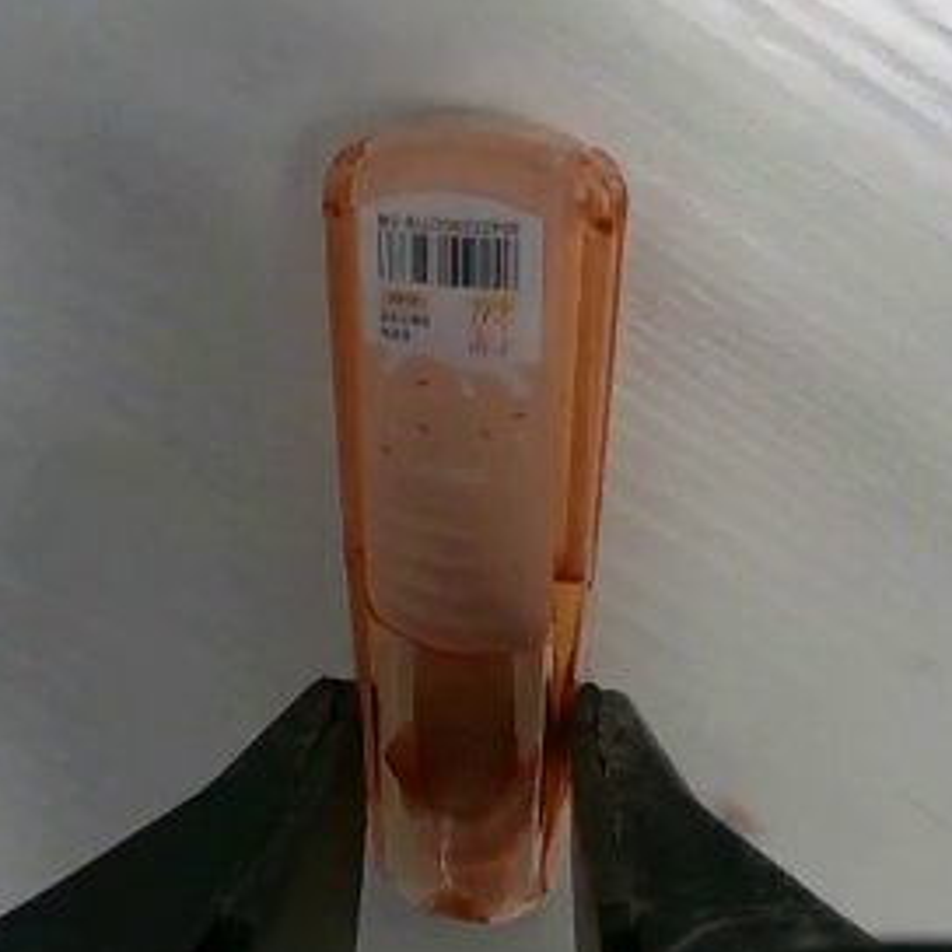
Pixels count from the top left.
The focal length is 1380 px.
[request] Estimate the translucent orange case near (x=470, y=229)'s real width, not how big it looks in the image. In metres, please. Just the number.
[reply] 0.025
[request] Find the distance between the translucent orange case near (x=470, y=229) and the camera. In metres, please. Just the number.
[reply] 0.117
